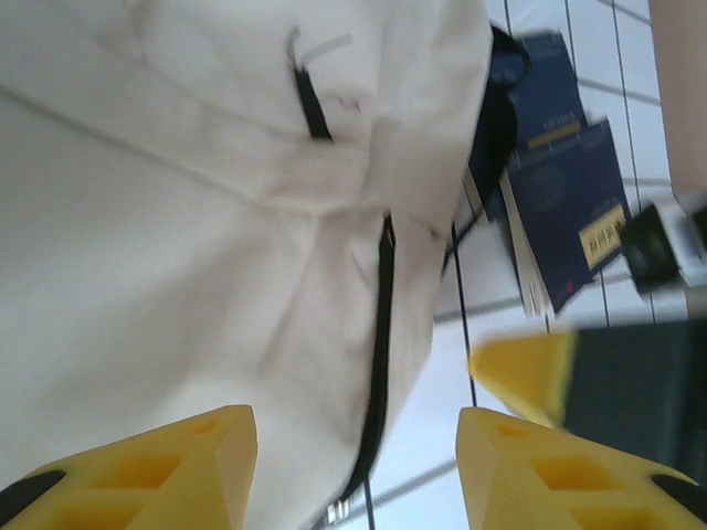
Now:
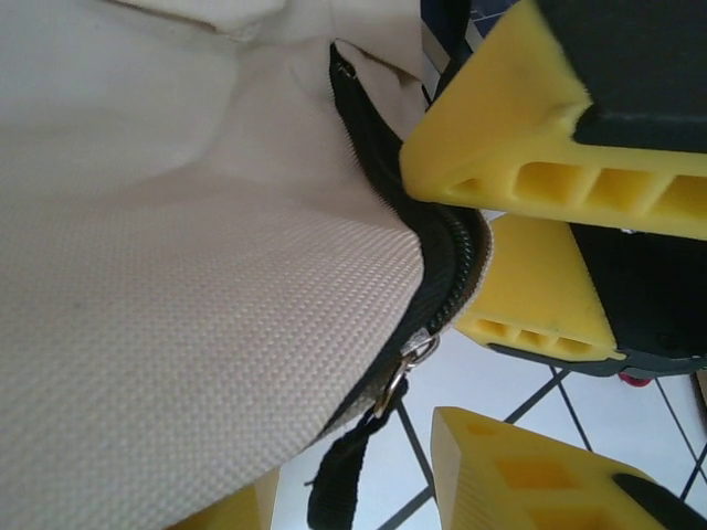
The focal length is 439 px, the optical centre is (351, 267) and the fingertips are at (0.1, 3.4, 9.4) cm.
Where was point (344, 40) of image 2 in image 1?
[397, 209]
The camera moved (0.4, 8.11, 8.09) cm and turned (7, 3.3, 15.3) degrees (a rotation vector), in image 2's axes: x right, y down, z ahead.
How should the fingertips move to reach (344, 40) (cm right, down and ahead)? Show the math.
Same point in image 1: (397, 209)
Lens distortion: small
Without the rotation = (397, 209) rotated by (-7, -3.3, -15.3) degrees = (362, 256)
Disparity in y = 256 - 40 = 216 px
Pixels from centre = 256 - 267 = -11 px
Depth = (focal length * move down - pixels from centre * move ahead) / disparity = (439 * 8.11 - (-11) * 8.09) / 216 = (3560.29 - (-88.99)) / 216 = 3649.28 / 216 = 16.9 cm
Right of the camera = (x - centre x) * depth / focal length = (344 - 351) * 16.9 / 439 = -0.3 cm
Down from the camera = (y - centre y) * depth / focal length = (40 - 267) * 16.9 / 439 = -8.7 cm
Offset = (right, down, depth) - fingertips = (-0.3, -8.7, 16.9) - (0.1, 3.4, 9.4) = (-0.4, -12.1, 7.5) cm
Is that point where the fingertips would close? no
